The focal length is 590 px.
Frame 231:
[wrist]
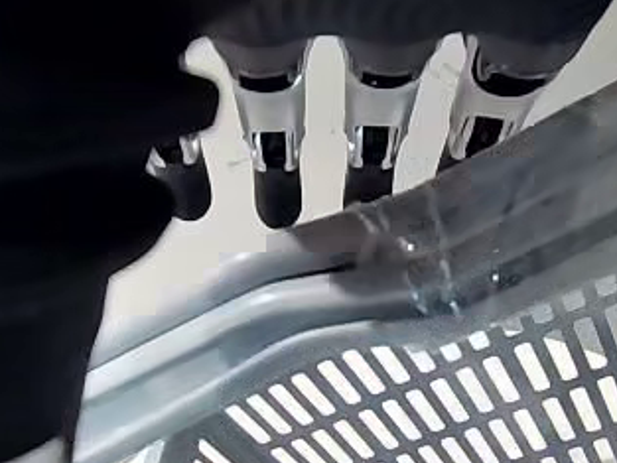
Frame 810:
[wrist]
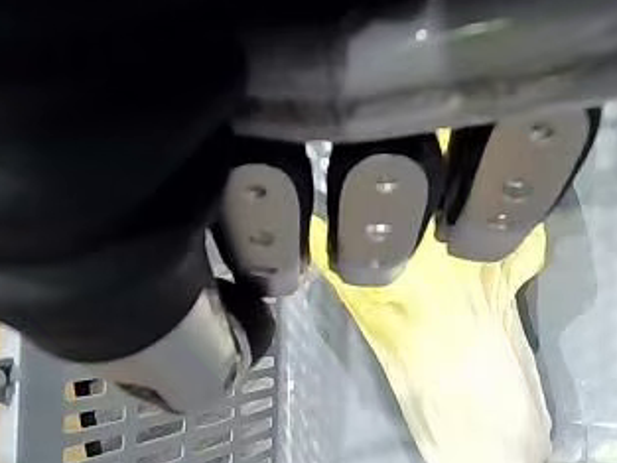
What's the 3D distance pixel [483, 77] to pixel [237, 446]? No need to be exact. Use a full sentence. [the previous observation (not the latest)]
In the real scene, pixel [483, 77] and pixel [237, 446] are separated by 242 mm, point to point.
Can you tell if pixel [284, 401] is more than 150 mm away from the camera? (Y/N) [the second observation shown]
Y.
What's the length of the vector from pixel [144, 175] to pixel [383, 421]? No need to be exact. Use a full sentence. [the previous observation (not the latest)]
Pixel [383, 421] lies at a distance from pixel [144, 175] of about 289 mm.
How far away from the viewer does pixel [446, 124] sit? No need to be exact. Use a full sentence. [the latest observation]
The estimated depth of pixel [446, 124] from the camera is 64 mm.
